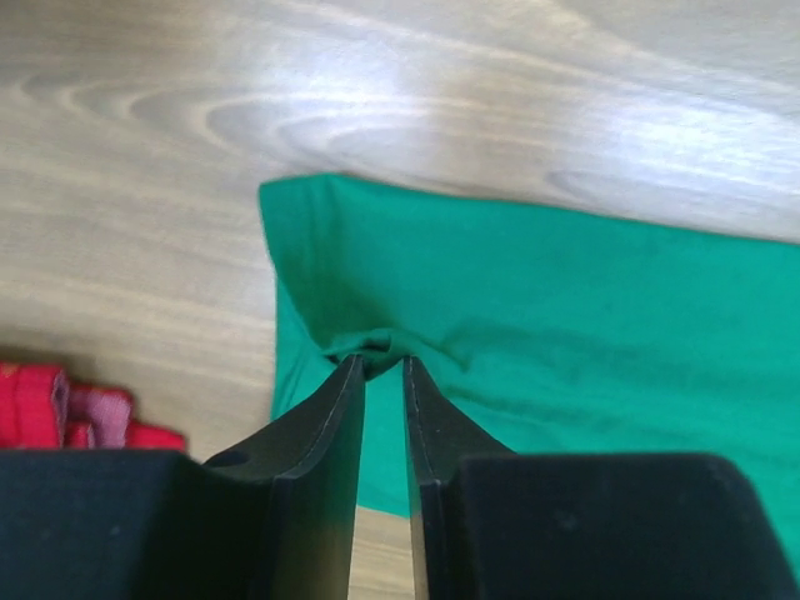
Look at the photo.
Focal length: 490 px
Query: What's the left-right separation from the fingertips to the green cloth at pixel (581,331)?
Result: 9.2 cm right
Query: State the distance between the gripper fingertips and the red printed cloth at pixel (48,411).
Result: 20.2 cm
